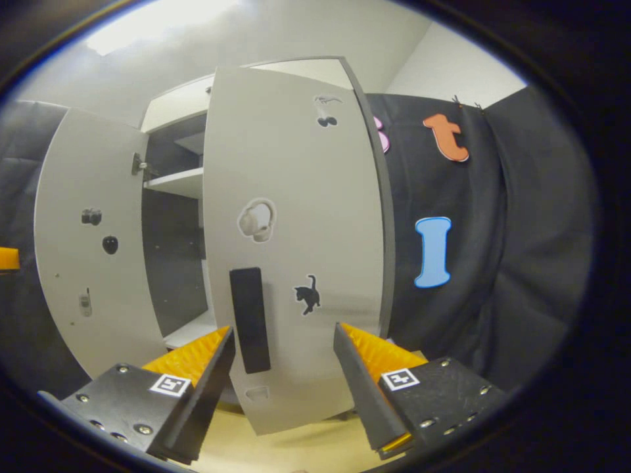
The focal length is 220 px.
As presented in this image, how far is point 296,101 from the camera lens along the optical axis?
26.1 cm

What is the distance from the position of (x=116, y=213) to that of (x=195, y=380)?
1.235ft

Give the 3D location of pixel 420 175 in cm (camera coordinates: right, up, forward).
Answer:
(47.5, 30.3, 81.2)

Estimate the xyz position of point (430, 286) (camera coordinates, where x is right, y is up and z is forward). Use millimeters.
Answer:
(523, -244, 820)

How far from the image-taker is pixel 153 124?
0.995ft

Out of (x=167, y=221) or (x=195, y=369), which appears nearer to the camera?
(x=195, y=369)

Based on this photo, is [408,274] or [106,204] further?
[408,274]

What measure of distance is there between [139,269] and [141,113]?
1.403 feet

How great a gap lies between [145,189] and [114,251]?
177mm

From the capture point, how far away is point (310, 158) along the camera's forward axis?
0.269m

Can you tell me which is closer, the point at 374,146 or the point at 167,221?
the point at 374,146

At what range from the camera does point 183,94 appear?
1.008ft

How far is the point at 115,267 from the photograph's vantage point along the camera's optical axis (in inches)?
9.41

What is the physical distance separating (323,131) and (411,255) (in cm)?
74.1

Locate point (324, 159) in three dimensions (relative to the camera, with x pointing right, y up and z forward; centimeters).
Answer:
(1.6, 12.3, 27.9)

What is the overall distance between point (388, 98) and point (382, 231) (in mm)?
995

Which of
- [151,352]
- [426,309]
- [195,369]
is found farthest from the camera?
[426,309]

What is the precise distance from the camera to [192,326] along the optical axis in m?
0.449

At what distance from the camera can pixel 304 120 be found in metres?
0.266

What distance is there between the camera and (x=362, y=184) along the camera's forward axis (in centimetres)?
30.7

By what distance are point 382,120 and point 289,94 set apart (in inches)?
31.50

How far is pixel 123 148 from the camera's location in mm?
245

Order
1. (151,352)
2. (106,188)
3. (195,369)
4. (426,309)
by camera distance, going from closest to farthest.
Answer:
(195,369)
(106,188)
(151,352)
(426,309)
